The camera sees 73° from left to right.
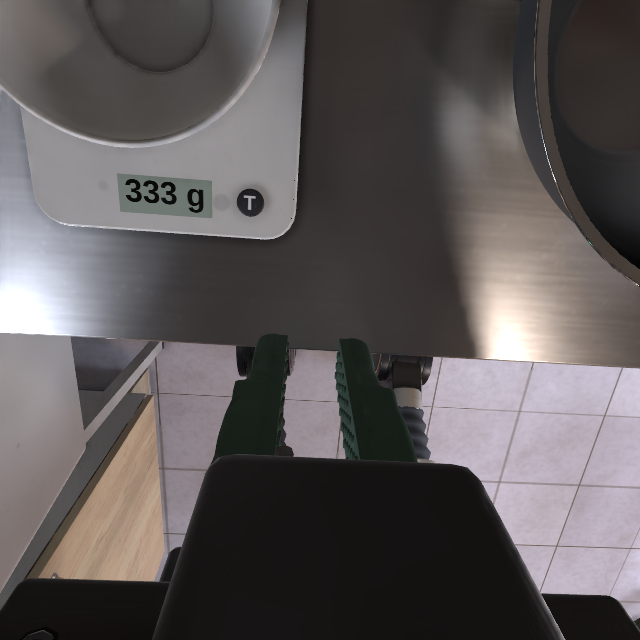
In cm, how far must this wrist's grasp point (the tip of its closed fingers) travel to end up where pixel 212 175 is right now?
16.6

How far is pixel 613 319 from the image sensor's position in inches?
13.46

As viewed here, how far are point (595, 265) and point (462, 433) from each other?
4.141 feet

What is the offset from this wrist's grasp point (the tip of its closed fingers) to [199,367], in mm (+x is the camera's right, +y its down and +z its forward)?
(-377, 136, 1189)

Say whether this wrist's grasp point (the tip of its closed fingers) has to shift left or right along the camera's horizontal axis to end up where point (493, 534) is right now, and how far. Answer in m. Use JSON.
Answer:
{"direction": "right", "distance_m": 0.019}

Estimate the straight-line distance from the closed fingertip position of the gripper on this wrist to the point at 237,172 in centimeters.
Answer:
16.2

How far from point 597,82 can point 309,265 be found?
0.223 meters

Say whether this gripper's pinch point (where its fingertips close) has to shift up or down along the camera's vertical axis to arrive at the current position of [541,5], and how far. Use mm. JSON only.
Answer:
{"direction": "up", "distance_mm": 131}

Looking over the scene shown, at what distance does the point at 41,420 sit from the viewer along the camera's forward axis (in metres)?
0.660

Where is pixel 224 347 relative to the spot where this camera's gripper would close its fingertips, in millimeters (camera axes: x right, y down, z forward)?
(-293, 71, 1166)

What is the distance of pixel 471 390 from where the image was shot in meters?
1.417

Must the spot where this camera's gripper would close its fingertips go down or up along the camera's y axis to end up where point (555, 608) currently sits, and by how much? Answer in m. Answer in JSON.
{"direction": "down", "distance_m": 0.024}

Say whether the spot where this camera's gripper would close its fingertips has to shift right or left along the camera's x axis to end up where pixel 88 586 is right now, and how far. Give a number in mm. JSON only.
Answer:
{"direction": "left", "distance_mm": 27}

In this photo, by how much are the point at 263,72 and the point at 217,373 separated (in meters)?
1.190

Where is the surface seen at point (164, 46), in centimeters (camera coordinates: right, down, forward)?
(-8.8, -15.5, 24.4)

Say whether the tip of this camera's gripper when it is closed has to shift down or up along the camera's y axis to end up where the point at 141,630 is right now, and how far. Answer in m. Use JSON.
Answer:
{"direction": "down", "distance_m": 0.023}

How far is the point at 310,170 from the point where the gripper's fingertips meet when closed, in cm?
17.2

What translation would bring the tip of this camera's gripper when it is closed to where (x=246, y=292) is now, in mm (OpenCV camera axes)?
(-52, -35, 157)

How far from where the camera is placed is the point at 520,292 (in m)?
0.331

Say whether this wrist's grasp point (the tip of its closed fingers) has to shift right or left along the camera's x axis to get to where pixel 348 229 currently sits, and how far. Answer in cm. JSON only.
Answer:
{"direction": "right", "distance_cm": 2.4}
